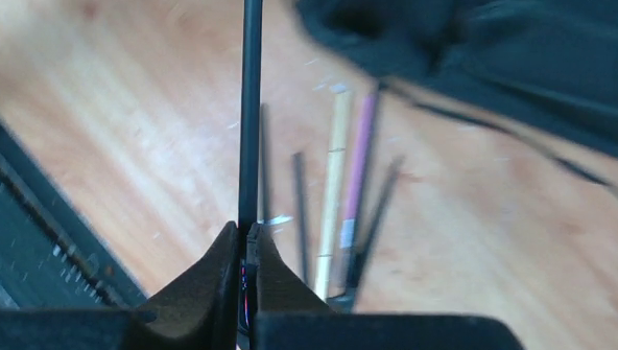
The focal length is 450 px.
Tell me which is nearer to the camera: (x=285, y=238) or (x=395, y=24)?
(x=395, y=24)

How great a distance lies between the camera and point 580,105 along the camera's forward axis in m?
0.288

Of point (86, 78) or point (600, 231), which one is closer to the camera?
point (600, 231)

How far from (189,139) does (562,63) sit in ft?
0.820

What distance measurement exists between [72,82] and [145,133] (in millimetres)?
72

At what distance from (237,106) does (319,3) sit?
0.089 meters

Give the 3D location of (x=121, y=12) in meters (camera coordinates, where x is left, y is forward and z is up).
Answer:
(0.140, 0.322, 0.122)

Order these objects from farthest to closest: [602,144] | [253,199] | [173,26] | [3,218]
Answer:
[3,218] → [173,26] → [602,144] → [253,199]

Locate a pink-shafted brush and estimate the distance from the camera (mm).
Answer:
[360,172], 315 mm

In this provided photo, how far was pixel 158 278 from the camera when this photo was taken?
13.21 inches

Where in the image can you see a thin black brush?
(250, 84)

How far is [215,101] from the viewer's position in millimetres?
321

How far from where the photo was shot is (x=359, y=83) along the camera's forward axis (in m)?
0.310

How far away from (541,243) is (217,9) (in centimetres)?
27.1

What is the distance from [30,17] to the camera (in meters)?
0.329

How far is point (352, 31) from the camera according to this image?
0.976ft

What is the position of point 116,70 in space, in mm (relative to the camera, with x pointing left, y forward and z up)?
(145, 326, 79)

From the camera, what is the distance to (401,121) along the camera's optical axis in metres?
0.310

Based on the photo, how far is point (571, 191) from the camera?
0.304m
